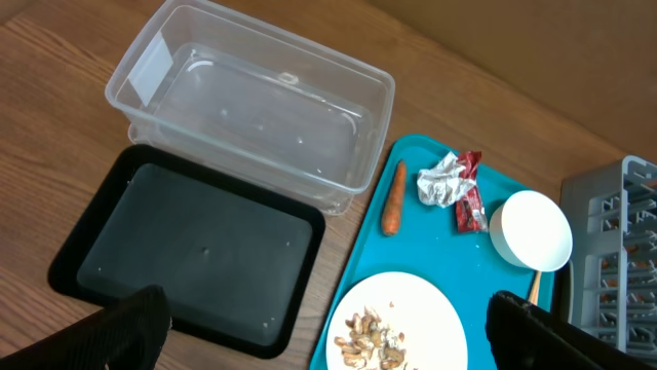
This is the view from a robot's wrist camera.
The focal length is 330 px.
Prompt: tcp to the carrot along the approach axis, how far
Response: 329 millimetres

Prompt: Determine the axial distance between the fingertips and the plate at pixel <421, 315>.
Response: 259 millimetres

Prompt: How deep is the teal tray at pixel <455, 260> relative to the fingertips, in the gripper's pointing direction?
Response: 327 millimetres

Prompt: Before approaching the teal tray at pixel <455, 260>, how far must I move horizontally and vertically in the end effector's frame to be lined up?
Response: 187 millimetres right, 245 millimetres down

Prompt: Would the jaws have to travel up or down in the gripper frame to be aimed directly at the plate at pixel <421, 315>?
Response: Down

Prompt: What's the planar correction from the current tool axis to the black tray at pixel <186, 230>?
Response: 184 millimetres left, 166 millimetres down

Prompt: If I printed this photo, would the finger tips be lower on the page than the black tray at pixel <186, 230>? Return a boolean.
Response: True

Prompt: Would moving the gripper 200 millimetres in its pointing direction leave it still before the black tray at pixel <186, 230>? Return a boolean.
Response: True

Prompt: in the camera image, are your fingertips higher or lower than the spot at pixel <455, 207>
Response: Lower

